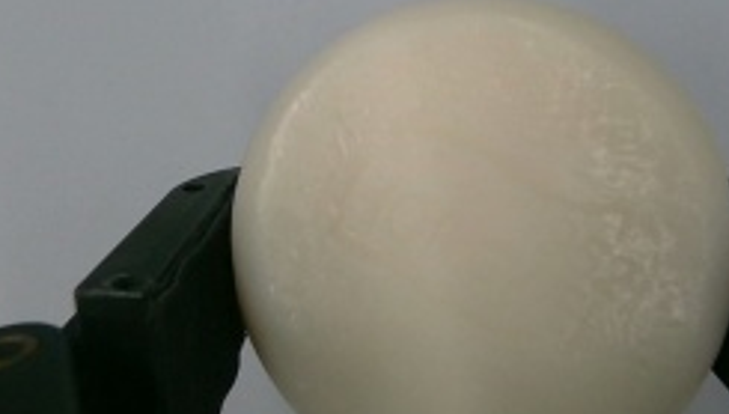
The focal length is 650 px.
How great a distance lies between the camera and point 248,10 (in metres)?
0.14

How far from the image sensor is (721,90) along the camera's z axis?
12.9cm

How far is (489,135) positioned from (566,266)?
1.5 centimetres

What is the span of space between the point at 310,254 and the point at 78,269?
85 millimetres

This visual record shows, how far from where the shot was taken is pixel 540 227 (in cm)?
6.3

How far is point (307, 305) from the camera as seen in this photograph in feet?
0.22

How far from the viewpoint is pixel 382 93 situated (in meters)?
0.07

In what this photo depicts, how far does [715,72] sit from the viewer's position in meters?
0.13

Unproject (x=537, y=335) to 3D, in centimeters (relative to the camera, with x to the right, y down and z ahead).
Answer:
(1.7, 1.2, 6.3)

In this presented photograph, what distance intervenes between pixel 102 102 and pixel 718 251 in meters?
0.12

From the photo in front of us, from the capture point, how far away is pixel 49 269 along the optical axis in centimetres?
13.4

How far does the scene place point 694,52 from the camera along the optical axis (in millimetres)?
130

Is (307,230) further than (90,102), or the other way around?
(90,102)

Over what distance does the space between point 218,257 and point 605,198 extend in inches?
1.64

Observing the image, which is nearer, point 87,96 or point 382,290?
point 382,290

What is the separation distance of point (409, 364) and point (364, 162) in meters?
0.02

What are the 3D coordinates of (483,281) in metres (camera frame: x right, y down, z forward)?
(0.012, 0.007, 0.063)

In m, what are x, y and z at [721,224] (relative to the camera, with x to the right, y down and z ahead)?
(0.037, 0.002, 0.065)

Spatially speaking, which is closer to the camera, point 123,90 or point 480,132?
point 480,132

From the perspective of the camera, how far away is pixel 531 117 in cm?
6.5
